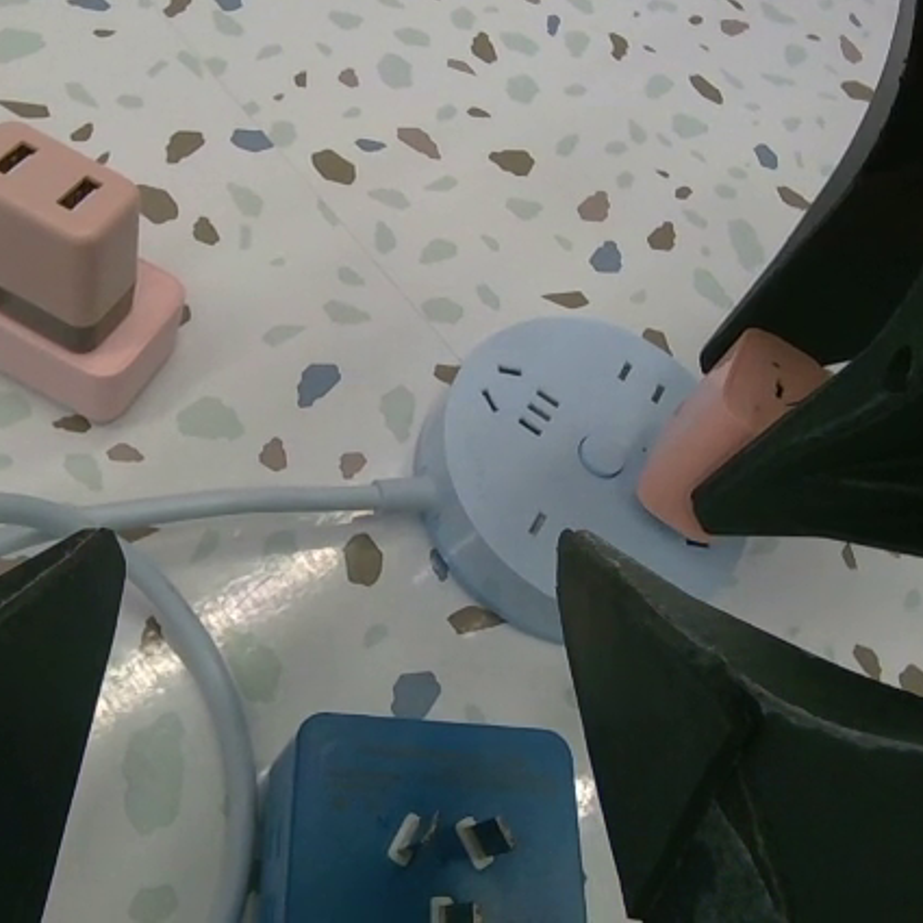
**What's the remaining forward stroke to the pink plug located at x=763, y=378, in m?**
0.068 metres

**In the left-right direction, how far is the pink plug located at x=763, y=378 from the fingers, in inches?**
Right by 4.2 inches

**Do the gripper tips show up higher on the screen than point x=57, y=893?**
Yes

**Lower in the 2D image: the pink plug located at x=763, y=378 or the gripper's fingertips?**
The gripper's fingertips

